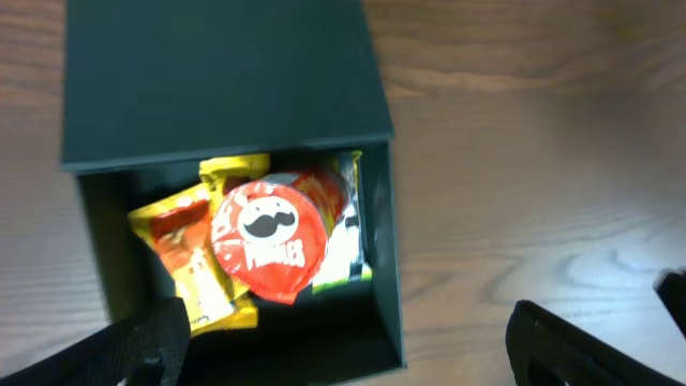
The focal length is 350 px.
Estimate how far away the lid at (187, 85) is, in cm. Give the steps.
Physical size ≈ 19.7 cm
Edges: (65, 85), (381, 85)
Size in pixels = 381 - 65 = 316 px
Distance = focal length · physical size / size in pixels = 350 · 19.7 / 316 = 21.8 cm
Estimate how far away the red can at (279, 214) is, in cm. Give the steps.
Physical size ≈ 7.5 cm
Edges: (247, 284), (299, 172)
Size in pixels = √((299 - 247)² + (284 - 172)²) = 123 px
Distance = focal length · physical size / size in pixels = 350 · 7.5 / 123 = 21.3 cm
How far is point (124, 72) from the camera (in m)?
0.216
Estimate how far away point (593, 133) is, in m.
0.374
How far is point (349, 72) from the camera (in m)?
0.244
